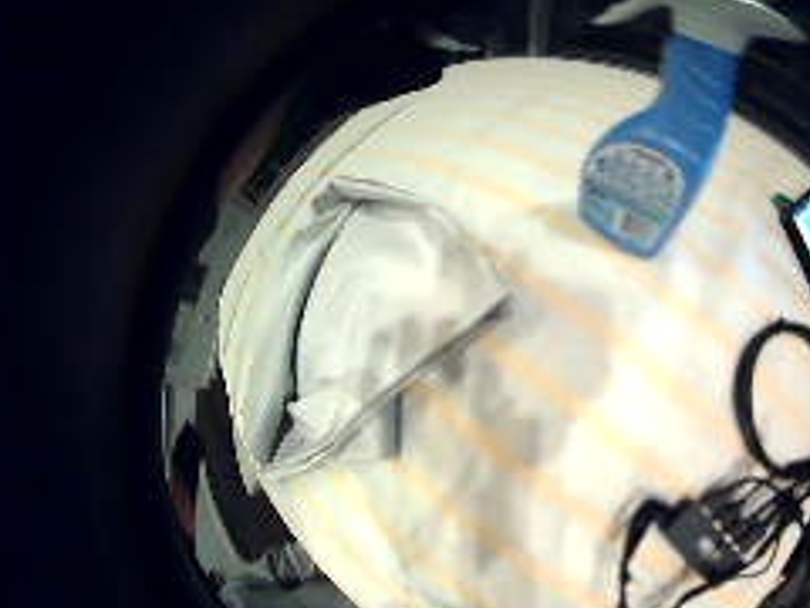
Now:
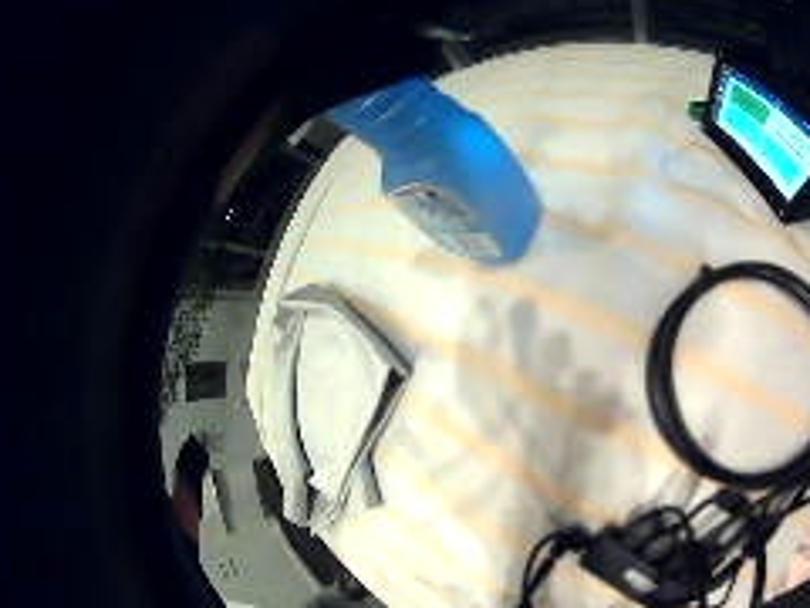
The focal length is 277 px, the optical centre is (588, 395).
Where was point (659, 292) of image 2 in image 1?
[745, 322]
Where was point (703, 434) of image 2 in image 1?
[760, 430]
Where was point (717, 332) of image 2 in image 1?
[773, 362]
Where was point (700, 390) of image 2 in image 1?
[761, 398]
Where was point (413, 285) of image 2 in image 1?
[524, 232]
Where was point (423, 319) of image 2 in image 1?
[532, 267]
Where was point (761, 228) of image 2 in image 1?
[804, 302]
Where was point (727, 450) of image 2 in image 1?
[771, 446]
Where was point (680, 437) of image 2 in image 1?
[749, 428]
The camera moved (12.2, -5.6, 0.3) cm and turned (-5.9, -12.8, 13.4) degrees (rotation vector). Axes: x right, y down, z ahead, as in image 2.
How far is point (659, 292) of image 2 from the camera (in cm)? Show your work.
Match in image 1: (745, 322)
Lens distortion: too large to triangulate
Estimated depth ≈ 18.0 cm
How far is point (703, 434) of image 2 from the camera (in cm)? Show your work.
Match in image 1: (760, 430)
Lens distortion: too large to triangulate
Estimated depth ≈ 17.6 cm
